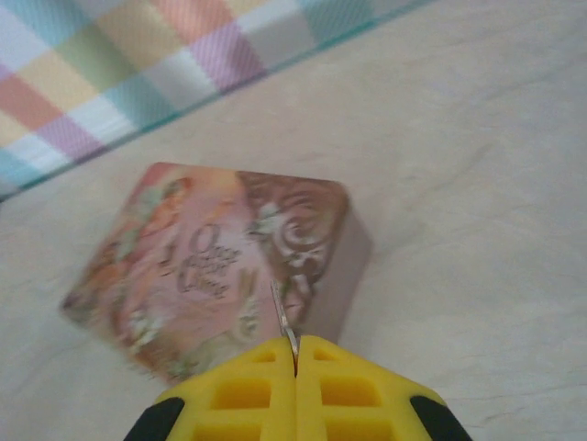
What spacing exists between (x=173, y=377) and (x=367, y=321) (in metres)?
0.154

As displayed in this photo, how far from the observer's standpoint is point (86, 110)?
0.615 metres

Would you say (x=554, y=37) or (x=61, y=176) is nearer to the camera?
(x=554, y=37)

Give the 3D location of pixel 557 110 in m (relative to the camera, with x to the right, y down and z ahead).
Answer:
(0.233, -0.096, 0.310)

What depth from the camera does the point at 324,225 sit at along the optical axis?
0.253 meters

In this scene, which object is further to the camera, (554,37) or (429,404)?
(554,37)

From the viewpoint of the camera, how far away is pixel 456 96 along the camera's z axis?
0.365m

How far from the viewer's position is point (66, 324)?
0.462m

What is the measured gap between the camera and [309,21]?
50.5 centimetres

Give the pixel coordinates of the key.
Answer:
(283,318)

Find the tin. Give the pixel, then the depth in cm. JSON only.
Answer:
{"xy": [210, 266], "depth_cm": 28.4}

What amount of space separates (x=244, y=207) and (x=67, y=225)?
433mm

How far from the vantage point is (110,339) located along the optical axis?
0.961 ft

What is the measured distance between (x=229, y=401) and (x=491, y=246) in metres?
0.268

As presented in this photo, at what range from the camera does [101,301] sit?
32.0cm

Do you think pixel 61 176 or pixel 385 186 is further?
pixel 61 176

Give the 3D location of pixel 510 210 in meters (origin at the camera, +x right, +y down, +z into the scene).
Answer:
(0.177, -0.009, 0.287)

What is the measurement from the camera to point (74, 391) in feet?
1.308

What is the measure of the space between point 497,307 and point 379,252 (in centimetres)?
10.0
